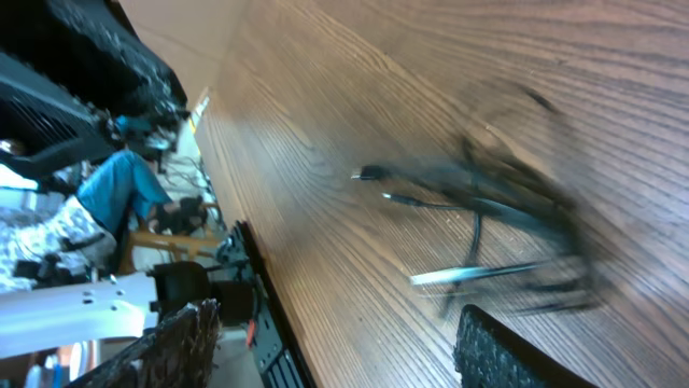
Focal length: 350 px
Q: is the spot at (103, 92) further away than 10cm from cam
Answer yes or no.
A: yes
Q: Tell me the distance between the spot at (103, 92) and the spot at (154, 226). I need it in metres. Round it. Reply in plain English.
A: The Euclidean distance from the spot at (103, 92) to the spot at (154, 226) measures 1.87m.
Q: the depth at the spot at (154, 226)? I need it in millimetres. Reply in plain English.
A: From the lens, the spot at (154, 226) is about 1817mm away.
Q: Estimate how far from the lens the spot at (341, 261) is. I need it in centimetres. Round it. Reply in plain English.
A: The camera is separated from the spot at (341, 261) by 44cm.
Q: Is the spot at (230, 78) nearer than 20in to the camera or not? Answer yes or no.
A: no
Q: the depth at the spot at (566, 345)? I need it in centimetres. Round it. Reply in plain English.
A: The spot at (566, 345) appears at a camera distance of 26cm.
